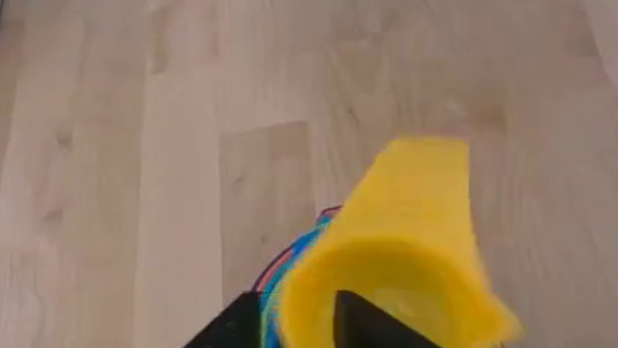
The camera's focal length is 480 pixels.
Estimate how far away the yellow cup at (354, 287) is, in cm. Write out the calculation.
True size ≈ 5.6 cm
Endpoints: (280, 309), (476, 252)
Apparent size = sqrt((476 - 280)^2 + (309 - 252)^2) = 204 px
Distance from the camera = focal length * true size / apparent size = 480 * 5.6 / 204 = 13.2 cm
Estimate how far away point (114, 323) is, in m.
0.23
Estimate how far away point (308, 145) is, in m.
0.24
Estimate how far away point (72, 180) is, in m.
0.27
